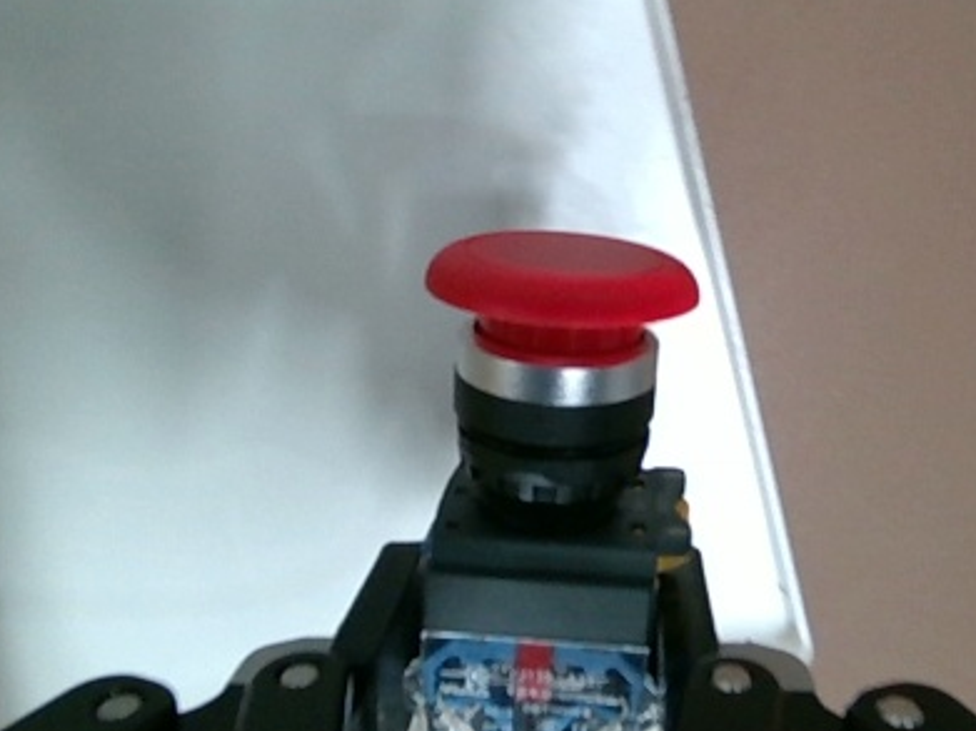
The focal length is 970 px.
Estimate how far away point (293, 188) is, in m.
0.236
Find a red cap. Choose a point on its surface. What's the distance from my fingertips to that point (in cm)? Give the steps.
Where the fingertips would meet: at (546, 604), depth ≈ 16.4 cm
Red cap: at (557, 298), depth ≈ 13.5 cm
Ahead = object depth − fingertip depth = 13.5 − 16.4 = -2.9 cm
Right of the fingertips ≈ 0.4 cm
Down from the fingertips ≈ -5.4 cm
Straight-line distance = √(ahead² + right² + down²) = √((-2.9)² + 0.4² + (-5.4)²) = 6.1 cm
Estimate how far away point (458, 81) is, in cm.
22.6
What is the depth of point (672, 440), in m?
0.246
